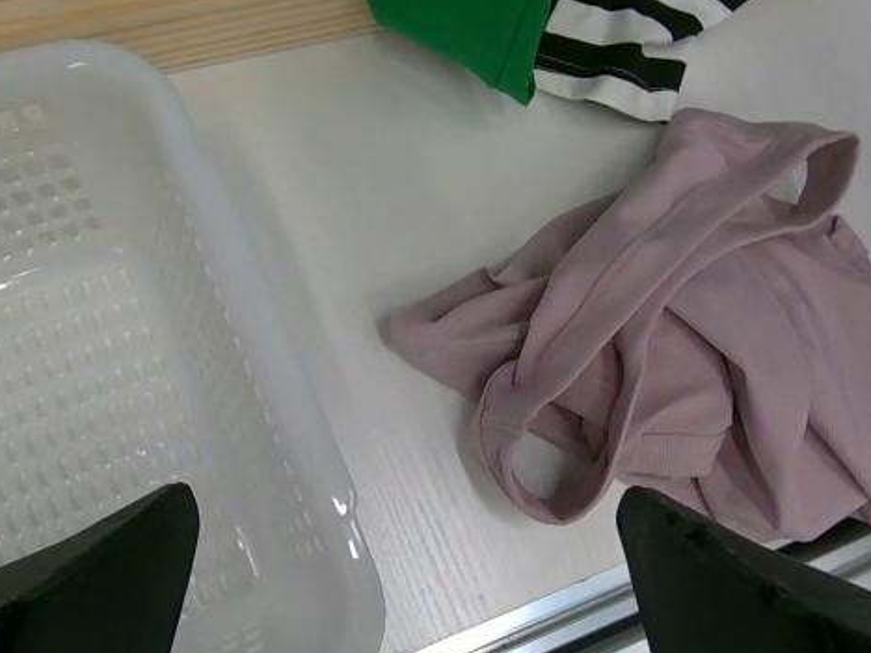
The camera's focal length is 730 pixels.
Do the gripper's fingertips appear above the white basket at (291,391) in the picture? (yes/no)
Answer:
no
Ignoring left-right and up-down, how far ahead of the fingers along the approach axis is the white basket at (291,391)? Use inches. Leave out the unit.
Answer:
3.7
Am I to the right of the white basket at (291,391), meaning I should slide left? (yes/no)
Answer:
yes
